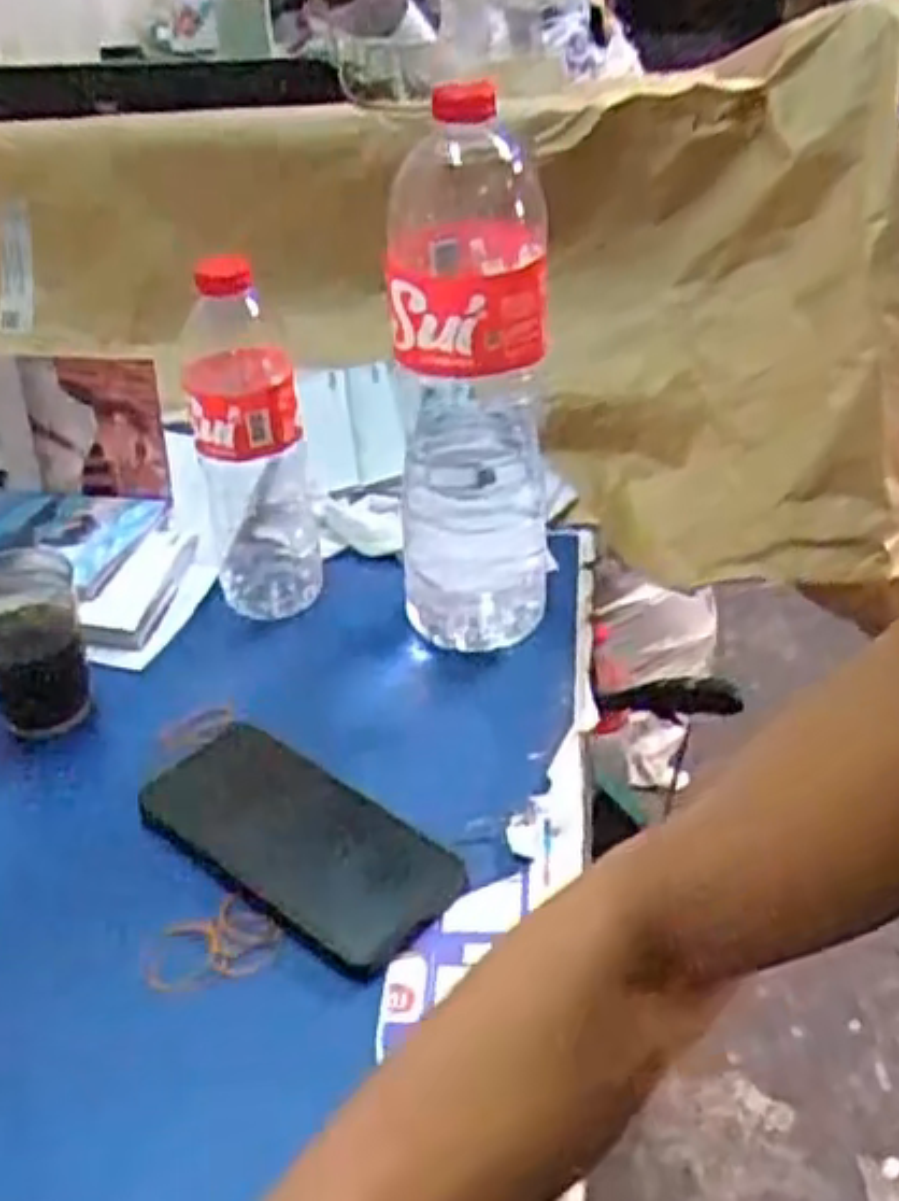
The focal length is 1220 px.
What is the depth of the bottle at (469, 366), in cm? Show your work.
Endpoints: (466, 81), (469, 652)
Actual span ~ 31.7 cm
Span in pixels = sqrt((469 - 466)**2 + (652 - 81)**2) = 571 px
Depth = focal length * actual span / span in pixels = 1220 * 31.7 / 571 = 67.7 cm
